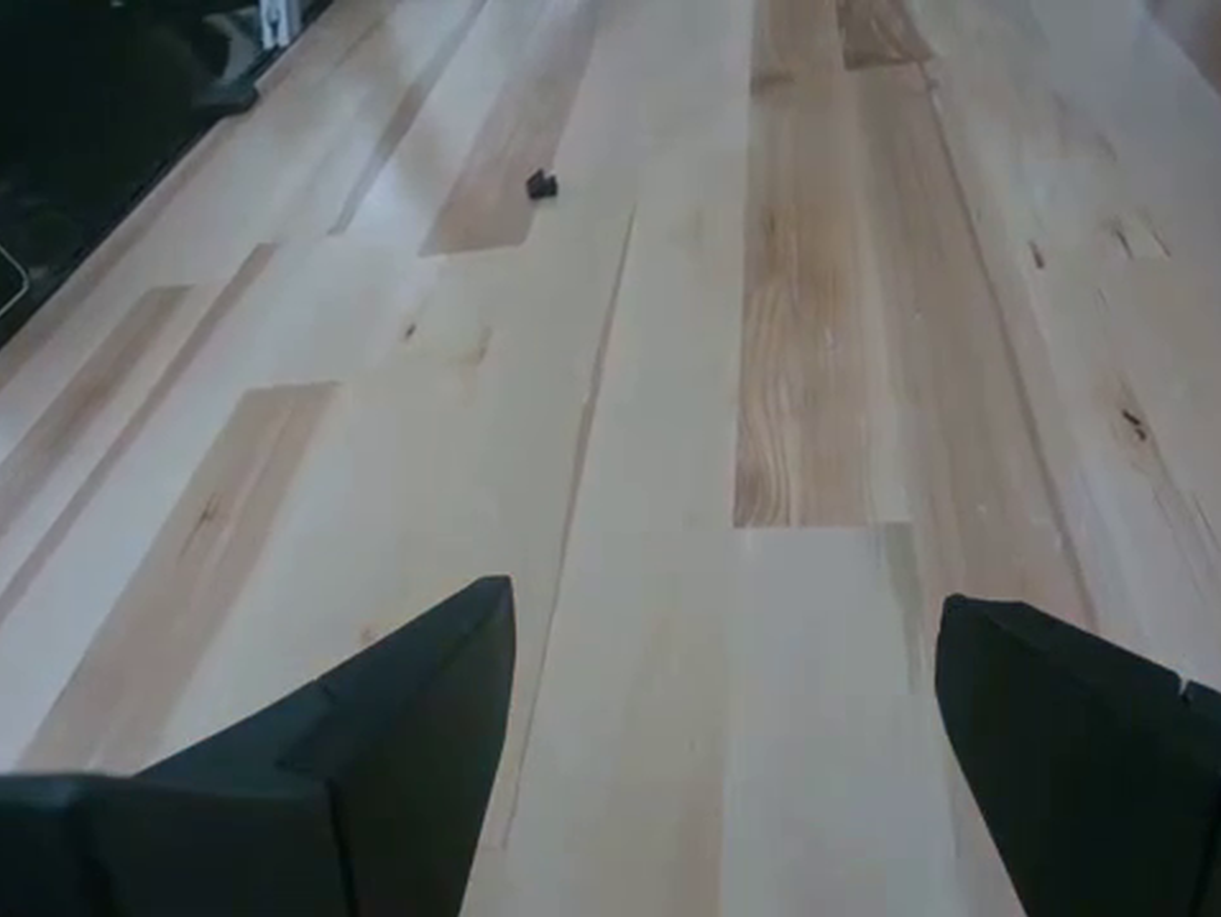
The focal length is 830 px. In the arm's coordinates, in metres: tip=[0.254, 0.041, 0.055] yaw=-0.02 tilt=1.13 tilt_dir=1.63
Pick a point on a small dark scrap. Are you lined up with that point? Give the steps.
Small dark scrap: pixel (542, 182)
Going straight down, the gripper lands at: (759, 823)
Error right in the image ≈ -0.066 m
Error up in the image ≈ 0.273 m
Image right, in the arm's axes = (cos(yaw), sin(yaw)) = (cos(-0.02), sin(-0.02)) = (1.000, -0.020)
Image up, in the arm's axes = (-sin(yaw), cos(yaw)) = (0.020, 1.000)
Move = error right · image right + error up · image up = -0.066 · (1.000, -0.020) + 0.273 · (0.020, 1.000) = (-0.061, 0.274) m
Target = tip + move = (0.254, 0.041) + (-0.061, 0.274) = (0.193, 0.315) m
Distance to move = √((-0.061)² + 0.274²) = 0.281 m
Lined up (within 0.02 m)? 0.281 ≥ 0.02, so no
